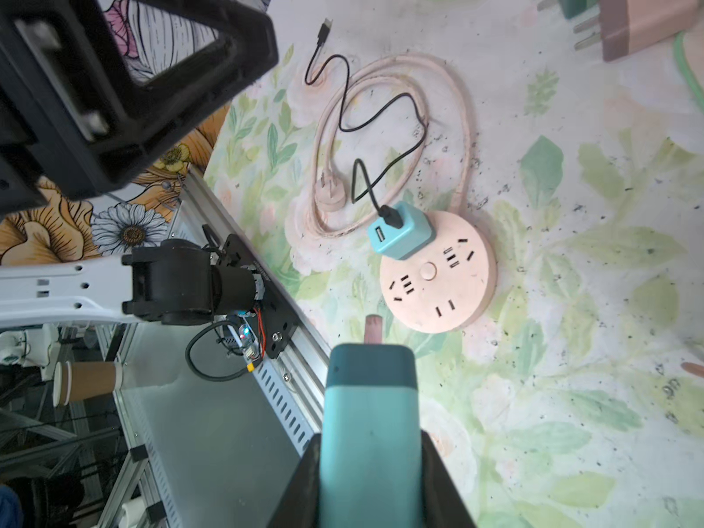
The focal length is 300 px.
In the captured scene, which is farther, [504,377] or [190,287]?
[190,287]

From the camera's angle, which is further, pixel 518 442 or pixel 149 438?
pixel 149 438

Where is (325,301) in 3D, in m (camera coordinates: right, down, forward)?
(-0.032, 0.044, 0.362)

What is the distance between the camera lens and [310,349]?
1.218ft

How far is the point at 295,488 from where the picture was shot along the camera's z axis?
0.223 ft

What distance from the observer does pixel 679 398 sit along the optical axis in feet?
0.563

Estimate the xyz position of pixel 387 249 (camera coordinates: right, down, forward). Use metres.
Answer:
(0.029, -0.010, 0.236)

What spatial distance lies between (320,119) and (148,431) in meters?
0.678

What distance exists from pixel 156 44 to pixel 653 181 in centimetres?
63.3

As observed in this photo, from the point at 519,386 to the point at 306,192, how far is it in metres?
0.317

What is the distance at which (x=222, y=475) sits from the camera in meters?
0.457

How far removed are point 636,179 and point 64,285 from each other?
0.491 meters

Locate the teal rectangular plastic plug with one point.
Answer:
(370,388)

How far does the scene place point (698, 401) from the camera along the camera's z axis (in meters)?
0.166

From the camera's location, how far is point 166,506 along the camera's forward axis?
55.8cm

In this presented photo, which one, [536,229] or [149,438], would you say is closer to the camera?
[536,229]

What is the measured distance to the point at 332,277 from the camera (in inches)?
14.15

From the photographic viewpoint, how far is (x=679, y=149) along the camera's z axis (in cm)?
18.5
